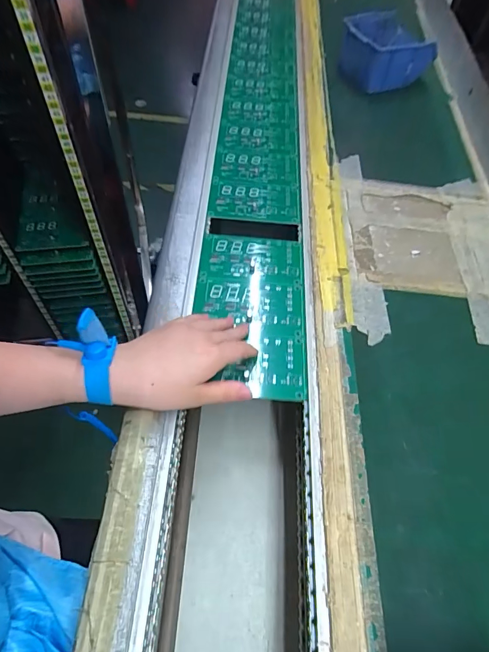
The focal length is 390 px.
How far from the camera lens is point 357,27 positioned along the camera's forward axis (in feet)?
2.528

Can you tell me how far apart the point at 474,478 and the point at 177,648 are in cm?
32.1

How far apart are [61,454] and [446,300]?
0.677 m

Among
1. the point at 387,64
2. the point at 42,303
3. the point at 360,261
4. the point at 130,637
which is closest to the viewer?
the point at 130,637

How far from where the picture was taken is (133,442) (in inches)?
13.10

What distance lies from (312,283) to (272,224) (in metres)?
0.122

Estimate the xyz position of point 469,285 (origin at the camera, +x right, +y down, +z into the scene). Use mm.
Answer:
(273, -41, 494)

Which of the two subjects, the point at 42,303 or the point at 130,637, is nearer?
the point at 130,637

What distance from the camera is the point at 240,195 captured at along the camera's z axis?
58.0 centimetres

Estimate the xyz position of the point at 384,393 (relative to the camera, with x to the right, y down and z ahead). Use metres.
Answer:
(0.138, 0.072, 0.383)

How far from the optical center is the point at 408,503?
32.4cm

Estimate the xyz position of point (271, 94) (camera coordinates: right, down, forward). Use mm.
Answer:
(47, -396, 770)

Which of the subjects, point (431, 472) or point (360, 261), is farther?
point (360, 261)

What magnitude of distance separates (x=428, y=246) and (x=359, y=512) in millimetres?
366

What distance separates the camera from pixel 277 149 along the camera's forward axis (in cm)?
66.2

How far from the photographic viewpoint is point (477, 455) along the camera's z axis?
35.4 cm

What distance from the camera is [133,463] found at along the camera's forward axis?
0.321 metres

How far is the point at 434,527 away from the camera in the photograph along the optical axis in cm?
31.3

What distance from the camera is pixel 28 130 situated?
0.787m

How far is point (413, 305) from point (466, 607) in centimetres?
30.4

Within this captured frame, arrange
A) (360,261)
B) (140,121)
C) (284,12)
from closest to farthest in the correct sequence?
(360,261) → (284,12) → (140,121)

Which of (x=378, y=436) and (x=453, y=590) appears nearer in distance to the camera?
(x=453, y=590)

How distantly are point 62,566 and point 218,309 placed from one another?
325 mm
